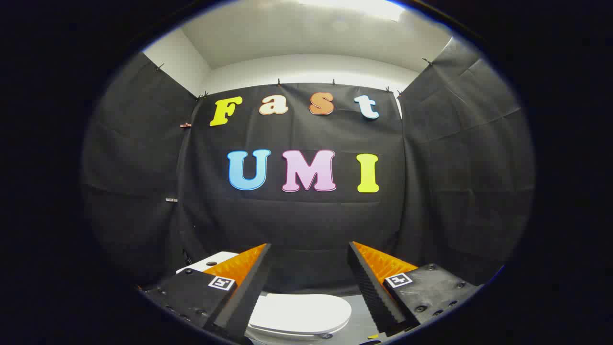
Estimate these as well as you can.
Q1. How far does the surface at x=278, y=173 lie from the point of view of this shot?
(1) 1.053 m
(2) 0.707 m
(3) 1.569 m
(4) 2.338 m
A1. 1

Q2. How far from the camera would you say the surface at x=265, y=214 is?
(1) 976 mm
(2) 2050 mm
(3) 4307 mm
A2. 1

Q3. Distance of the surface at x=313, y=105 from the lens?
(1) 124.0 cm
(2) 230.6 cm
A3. 1

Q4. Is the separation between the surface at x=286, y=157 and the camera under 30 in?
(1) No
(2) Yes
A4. 1

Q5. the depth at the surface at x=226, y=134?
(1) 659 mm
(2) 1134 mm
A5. 2

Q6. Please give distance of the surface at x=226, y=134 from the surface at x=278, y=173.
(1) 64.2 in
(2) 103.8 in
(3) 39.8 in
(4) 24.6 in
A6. 4

